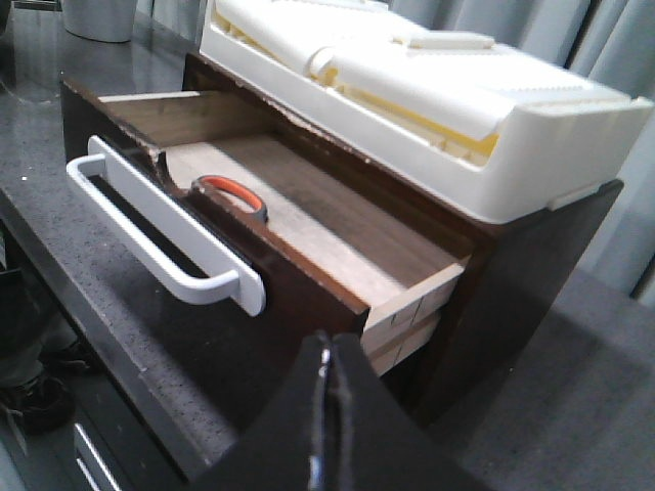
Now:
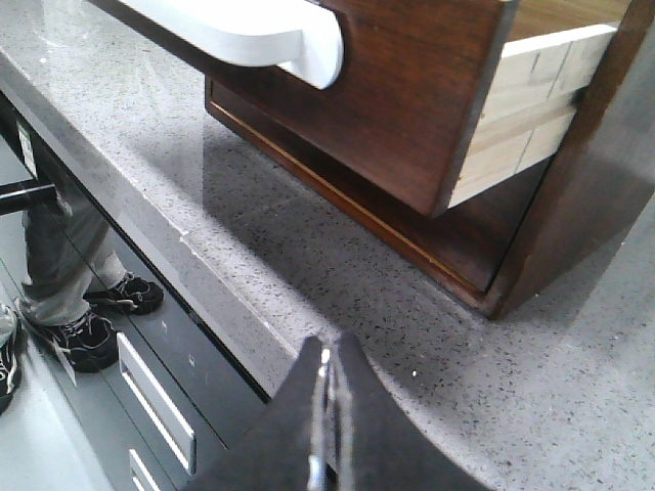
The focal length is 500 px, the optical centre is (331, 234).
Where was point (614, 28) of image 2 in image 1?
[462, 268]
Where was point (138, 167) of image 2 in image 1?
[106, 299]
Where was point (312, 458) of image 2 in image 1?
on the gripper
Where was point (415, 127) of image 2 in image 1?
hidden
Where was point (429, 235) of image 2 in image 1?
hidden
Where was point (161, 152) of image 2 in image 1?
[127, 283]
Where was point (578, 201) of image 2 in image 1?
[453, 365]
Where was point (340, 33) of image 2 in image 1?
[264, 287]
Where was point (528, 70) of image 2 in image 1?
[388, 324]
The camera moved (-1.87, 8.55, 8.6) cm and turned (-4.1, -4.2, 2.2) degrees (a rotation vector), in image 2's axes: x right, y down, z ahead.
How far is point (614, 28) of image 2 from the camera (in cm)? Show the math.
Same point in image 1: (462, 268)
Lens distortion: small
Without the rotation = (462, 268) rotated by (4.1, 4.2, -2.2) degrees = (502, 227)
Parallax in y = 227 - 28 = 199 px
Pixels from centre = 227 - 234 = -7 px
Depth = (focal length * move down - pixels from centre * move ahead) / parallax = (500 * 8.55 - (-7) * 8.6) / 199 = (4275 - (-60.2)) / 199 = 4335.2 / 199 = 21.8 cm
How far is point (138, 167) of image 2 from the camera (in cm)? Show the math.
Same point in image 1: (106, 299)
Lens distortion: small
Without the rotation = (106, 299) rotated by (4.1, 4.2, -2.2) degrees = (152, 269)
Parallax in y = 269 - 167 = 102 px
Pixels from centre = 269 - 234 = 35 px
Depth = (focal length * move down - pixels from centre * move ahead) / parallax = (500 * 8.55 - 35 * 8.6) / 102 = (4275 - 301) / 102 = 3974 / 102 = 39.0 cm
